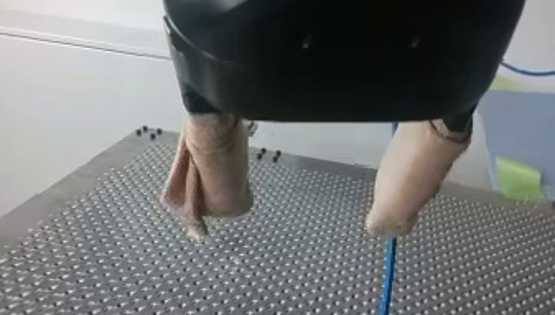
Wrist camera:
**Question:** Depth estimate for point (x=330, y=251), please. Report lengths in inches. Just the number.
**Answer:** 26

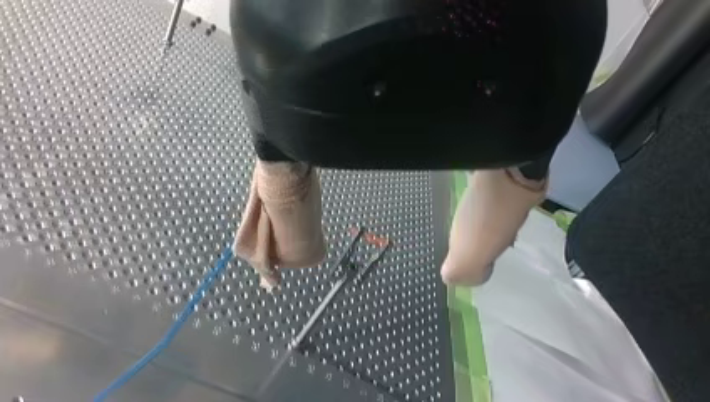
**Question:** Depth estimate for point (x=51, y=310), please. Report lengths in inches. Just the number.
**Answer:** 17

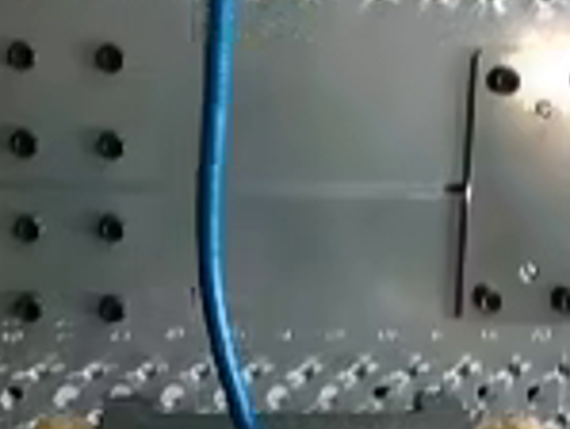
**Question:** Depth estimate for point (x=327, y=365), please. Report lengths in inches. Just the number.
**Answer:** 17

